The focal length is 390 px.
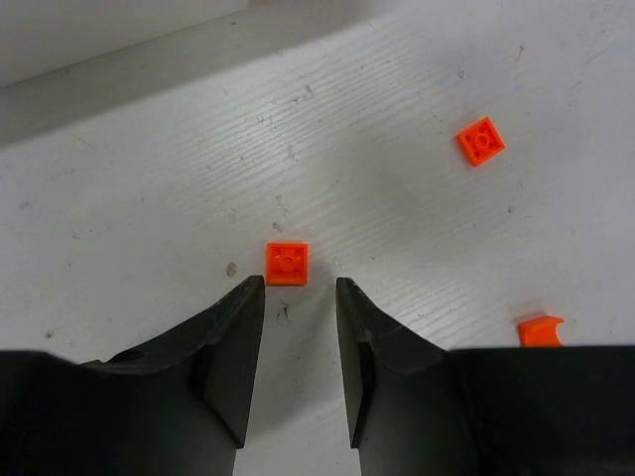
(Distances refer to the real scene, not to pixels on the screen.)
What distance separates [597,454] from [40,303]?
0.17 meters

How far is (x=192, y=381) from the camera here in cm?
6.7

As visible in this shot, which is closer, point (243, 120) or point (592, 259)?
point (243, 120)

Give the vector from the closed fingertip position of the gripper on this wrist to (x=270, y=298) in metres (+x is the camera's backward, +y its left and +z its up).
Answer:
(-0.006, 0.014, -0.006)

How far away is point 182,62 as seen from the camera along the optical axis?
0.15 meters

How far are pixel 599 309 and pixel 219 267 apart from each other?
17.4 cm

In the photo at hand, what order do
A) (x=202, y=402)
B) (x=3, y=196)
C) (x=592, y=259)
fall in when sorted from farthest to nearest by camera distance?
(x=592, y=259) > (x=3, y=196) > (x=202, y=402)

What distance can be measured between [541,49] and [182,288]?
0.19m

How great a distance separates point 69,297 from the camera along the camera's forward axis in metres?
0.14

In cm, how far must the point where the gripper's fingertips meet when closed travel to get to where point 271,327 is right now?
2.3

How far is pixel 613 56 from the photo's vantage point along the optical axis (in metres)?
0.18

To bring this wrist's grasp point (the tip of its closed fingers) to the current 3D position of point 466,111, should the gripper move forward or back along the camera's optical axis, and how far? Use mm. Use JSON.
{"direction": "forward", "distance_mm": 19}

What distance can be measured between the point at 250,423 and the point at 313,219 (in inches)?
3.36

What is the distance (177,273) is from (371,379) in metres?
0.10

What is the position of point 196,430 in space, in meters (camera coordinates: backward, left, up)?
(-0.070, 0.022, -0.034)

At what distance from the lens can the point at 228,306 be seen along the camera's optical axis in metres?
0.11

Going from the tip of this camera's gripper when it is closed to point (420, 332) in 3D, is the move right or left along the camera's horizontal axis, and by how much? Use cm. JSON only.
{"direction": "right", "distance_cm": 4.8}

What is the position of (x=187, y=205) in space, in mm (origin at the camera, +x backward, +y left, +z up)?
(-150, 51, 15)

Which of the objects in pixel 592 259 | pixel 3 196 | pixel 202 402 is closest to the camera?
pixel 202 402

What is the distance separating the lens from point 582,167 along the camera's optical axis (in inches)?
7.02

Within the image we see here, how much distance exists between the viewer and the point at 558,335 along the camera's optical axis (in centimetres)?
17.6

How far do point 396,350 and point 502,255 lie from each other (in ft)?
0.38

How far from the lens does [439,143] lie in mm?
167

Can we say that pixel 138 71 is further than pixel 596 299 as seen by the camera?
No

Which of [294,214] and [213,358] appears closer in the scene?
[213,358]

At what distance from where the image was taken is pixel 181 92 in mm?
150

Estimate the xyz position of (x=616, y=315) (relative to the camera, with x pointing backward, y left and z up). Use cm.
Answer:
(-18.1, -14.0, -3.4)
